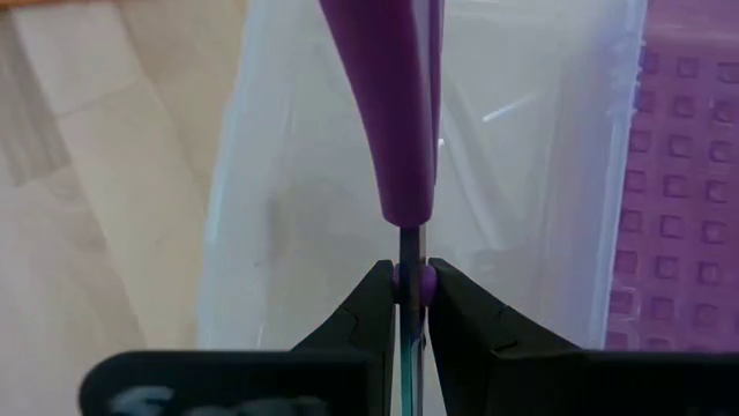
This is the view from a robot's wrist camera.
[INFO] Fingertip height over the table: 54mm
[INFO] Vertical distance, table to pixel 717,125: 15mm
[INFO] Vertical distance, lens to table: 164mm
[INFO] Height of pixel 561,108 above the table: 0mm
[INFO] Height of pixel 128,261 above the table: 0mm
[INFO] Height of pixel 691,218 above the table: 16mm
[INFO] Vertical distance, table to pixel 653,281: 15mm
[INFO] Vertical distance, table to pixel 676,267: 16mm
